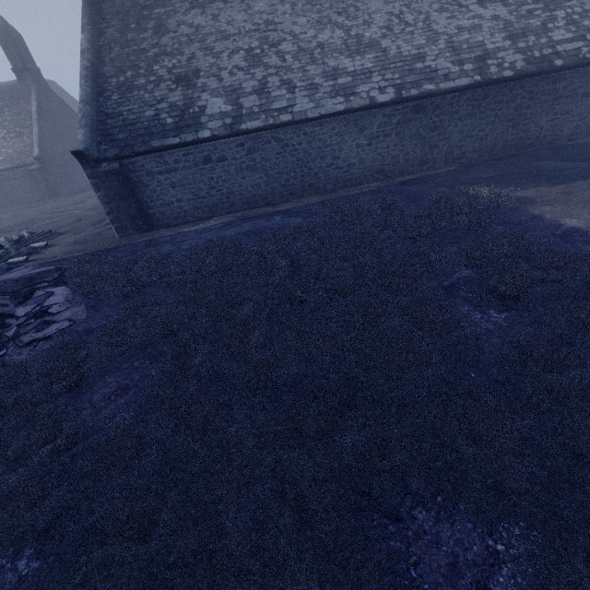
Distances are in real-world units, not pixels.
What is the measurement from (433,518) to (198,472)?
90.0 inches

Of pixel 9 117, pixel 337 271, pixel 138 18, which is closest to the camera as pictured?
pixel 337 271

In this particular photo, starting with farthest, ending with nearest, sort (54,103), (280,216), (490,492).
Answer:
(54,103)
(280,216)
(490,492)

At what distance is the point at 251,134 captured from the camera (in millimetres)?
11078

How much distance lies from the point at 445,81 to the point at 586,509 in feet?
44.2

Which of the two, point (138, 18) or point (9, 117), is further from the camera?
point (9, 117)

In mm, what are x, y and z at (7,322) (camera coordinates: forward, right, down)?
(7027, -6841, 648)

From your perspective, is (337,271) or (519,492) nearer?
(519,492)

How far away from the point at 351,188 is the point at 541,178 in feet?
20.9

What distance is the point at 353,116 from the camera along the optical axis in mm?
11203

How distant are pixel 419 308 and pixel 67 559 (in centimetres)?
509

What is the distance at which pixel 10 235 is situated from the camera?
52.1ft

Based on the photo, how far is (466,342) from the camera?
400 cm

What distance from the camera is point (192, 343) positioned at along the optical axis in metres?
5.11

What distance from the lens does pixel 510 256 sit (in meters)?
5.97

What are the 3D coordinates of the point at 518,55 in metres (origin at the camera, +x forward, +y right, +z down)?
(11.29, 8.55, -9.15)

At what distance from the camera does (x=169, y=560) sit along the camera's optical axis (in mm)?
2457

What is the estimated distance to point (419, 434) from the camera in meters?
3.16

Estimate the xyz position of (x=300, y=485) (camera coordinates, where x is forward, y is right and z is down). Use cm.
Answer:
(293, 5, 189)

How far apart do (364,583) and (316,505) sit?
0.68 meters

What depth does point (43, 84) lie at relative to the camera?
26594mm

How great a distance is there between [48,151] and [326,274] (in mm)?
30745

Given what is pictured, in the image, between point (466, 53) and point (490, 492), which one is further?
point (466, 53)
